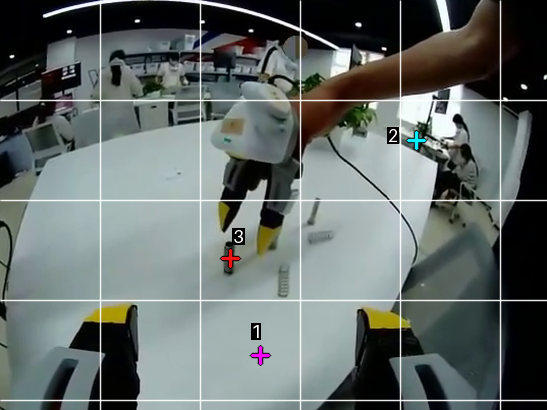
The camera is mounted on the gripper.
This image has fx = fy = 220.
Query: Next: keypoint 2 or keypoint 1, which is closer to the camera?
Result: keypoint 1
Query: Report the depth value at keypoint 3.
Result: approximately 0.3 m
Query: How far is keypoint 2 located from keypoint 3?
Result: approximately 3.5 m
